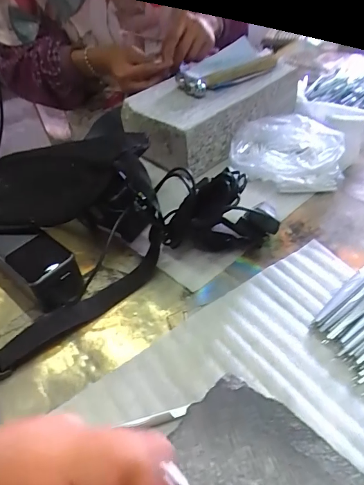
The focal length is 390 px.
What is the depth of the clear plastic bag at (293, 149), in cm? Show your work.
Opposite edges: (229, 151), (344, 151)
Physical span ≈ 15.4 cm
Span in the image = 344 - 229 = 115 px
Depth = focal length × physical span / span in the image = 390 × 15.4 / 115 = 52.2 cm
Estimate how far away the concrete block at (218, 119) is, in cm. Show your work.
Opposite edges: (144, 154), (296, 83)
Physical span ≈ 25.2 cm
Span in the image = √((296 - 144)² + (154 - 83)²) = 168 px
Depth = focal length × physical span / span in the image = 390 × 25.2 / 168 = 58.5 cm
